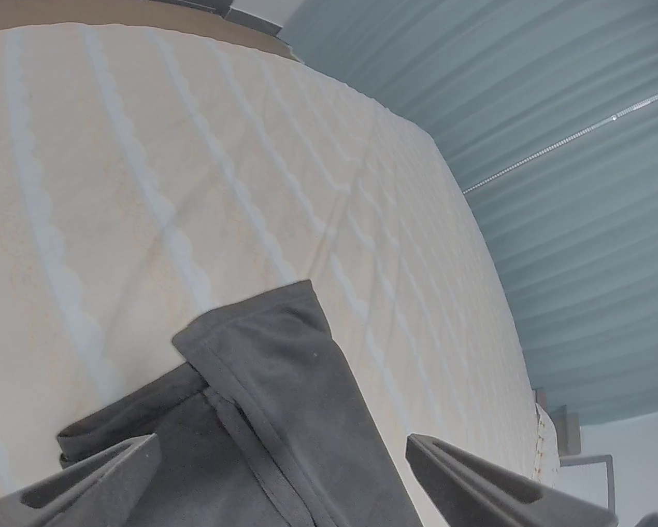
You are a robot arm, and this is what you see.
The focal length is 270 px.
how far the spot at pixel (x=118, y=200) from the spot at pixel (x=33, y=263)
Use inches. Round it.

3 inches

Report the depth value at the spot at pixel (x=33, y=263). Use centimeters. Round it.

9 centimeters

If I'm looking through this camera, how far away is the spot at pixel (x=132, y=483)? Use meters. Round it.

0.05 meters

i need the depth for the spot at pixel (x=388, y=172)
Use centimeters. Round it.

52 centimeters

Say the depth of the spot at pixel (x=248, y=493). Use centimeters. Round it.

12 centimeters

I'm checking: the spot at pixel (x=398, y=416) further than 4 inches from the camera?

yes

